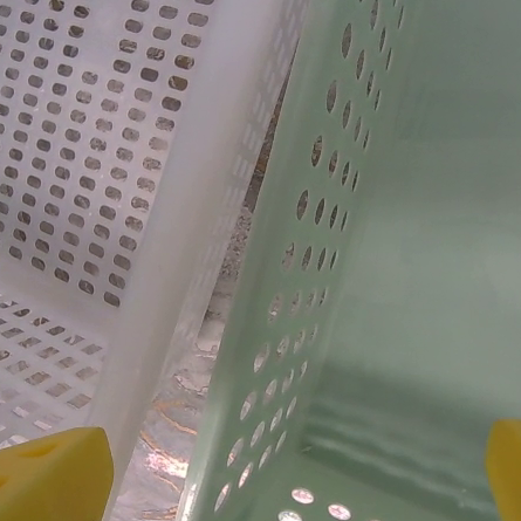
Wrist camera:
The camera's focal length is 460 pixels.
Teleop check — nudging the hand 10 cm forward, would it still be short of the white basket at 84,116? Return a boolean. true
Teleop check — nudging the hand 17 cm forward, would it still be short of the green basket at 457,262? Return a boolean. false
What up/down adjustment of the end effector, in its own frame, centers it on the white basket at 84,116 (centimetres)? The up/down offset of the white basket at 84,116 from the tool axis, in gripper coordinates, is 4.6 cm up.
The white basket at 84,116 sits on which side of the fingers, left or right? The lateral correction needed for the white basket at 84,116 is to the left.
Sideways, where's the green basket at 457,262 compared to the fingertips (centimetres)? Centering the tool tip on the green basket at 457,262 calls for a sideways translation of 6.1 cm to the right.
